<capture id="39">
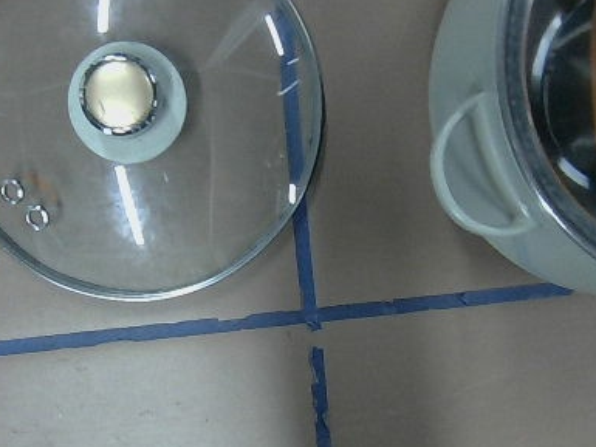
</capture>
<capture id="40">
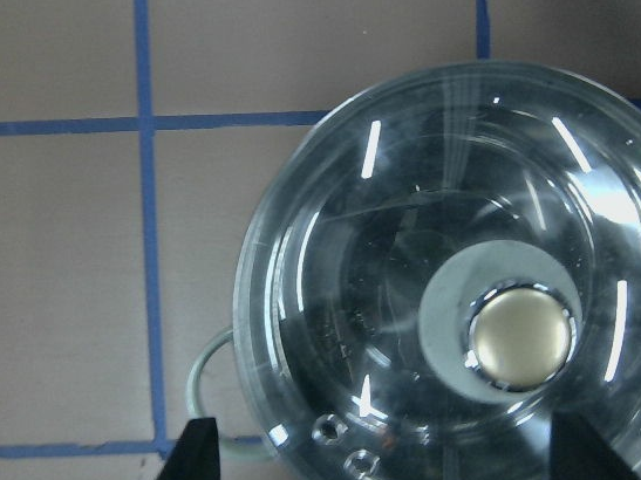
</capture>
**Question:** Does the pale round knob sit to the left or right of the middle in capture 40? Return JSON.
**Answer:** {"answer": "right"}

